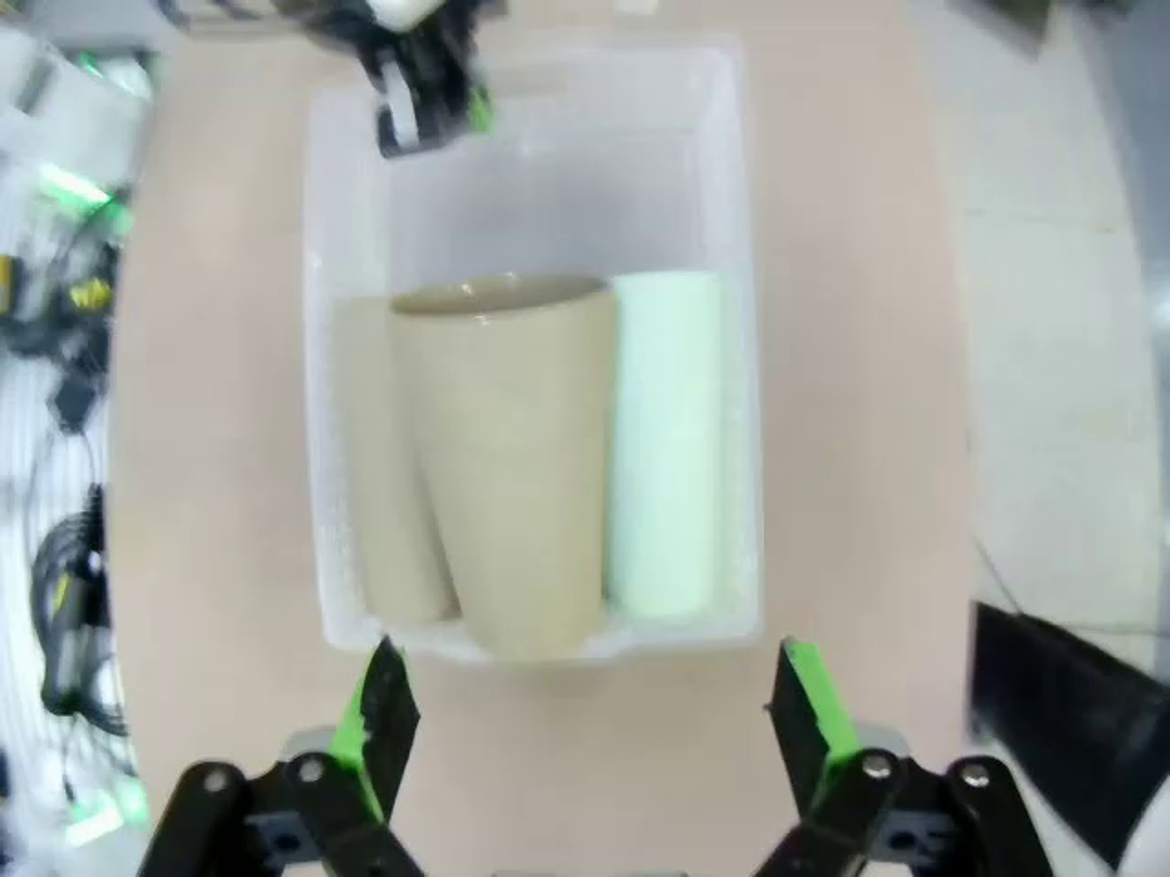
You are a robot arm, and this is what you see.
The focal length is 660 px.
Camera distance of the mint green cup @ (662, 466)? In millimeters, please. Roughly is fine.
Its depth is about 283 mm.

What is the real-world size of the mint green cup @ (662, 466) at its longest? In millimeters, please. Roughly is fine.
159 mm, roughly.

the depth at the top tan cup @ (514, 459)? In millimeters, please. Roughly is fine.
The camera is 242 mm from the top tan cup @ (514, 459).

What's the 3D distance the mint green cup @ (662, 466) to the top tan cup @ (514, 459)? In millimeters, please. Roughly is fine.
Approximately 72 mm.

